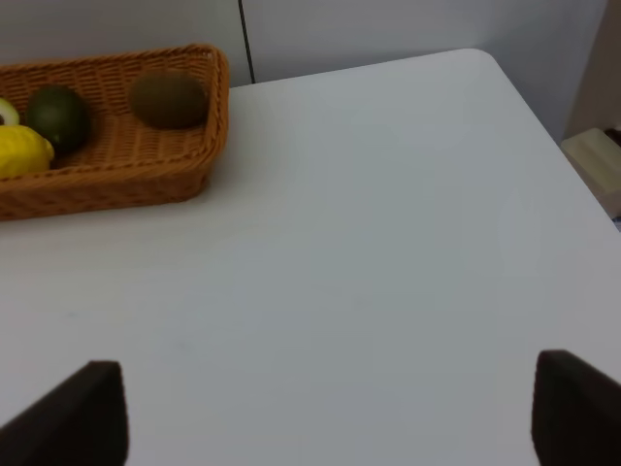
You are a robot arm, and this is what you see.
(1) I need to know: is the spot at pixel (540, 259) nearer the camera than the spot at pixel (487, 102) is? Return JSON.
Solution: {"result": true}
(2) Distance, the spot at pixel (171, 98) to the orange-tan basket @ (107, 184) (metres)? Return JSON.
Solution: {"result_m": 0.145}
(3) For my depth test, please say which of the spot at pixel (353, 400) and the orange-tan basket @ (107, 184) is the farther object. Return JSON.
Solution: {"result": "orange-tan basket @ (107, 184)"}
(4) how far is it the spot at pixel (280, 53) to the spot at pixel (581, 272)
Give it in metres. Return JSON.
Solution: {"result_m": 0.426}
